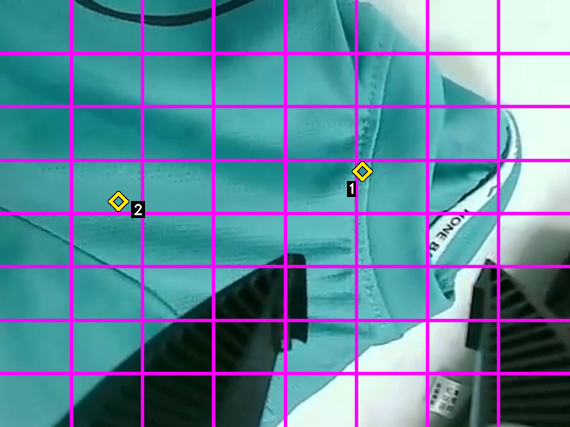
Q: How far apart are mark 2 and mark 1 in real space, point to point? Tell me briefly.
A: Roughly 7.3 cm.
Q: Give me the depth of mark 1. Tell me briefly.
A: It's about 17.9 cm away.
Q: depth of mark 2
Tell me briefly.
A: Mark 2 sits about 18.2 cm away.
